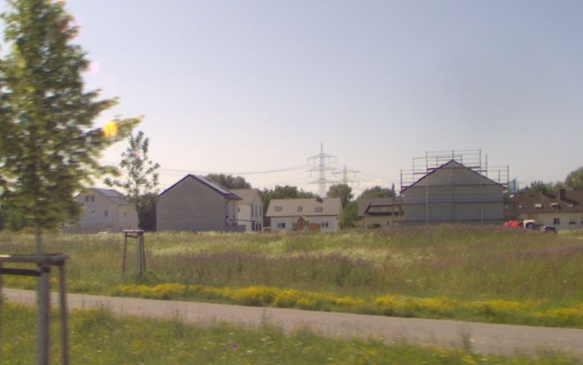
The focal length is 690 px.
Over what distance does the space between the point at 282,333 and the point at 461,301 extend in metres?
6.92

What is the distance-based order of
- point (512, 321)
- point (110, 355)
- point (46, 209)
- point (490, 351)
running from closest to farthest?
point (46, 209), point (110, 355), point (490, 351), point (512, 321)

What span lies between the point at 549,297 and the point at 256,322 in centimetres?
824

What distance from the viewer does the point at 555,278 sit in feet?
67.4

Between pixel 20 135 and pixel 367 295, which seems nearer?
pixel 20 135

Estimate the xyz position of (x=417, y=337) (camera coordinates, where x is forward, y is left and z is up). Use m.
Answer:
(13.37, -2.32, -2.81)

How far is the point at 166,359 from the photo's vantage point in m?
9.86

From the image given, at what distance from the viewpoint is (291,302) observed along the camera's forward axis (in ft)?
57.6

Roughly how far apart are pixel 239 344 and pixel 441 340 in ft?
10.8

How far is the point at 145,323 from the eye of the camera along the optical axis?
13154 mm

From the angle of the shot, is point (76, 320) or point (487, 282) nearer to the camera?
point (76, 320)

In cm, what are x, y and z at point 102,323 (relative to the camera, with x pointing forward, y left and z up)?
(1323, 377, -270)

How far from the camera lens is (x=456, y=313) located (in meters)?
16.7

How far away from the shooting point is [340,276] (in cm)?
2360

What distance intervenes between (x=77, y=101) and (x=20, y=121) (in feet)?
1.86

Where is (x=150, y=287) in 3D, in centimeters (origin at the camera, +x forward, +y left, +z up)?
(2023, 424, -301)

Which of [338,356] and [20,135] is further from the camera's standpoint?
[338,356]

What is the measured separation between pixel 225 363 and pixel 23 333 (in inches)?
152

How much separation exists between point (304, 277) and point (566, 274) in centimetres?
762

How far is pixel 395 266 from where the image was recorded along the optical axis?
95.5ft

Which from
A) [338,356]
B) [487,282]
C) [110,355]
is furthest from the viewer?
[487,282]

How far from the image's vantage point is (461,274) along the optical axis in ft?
87.1

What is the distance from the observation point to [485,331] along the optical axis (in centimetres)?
1430
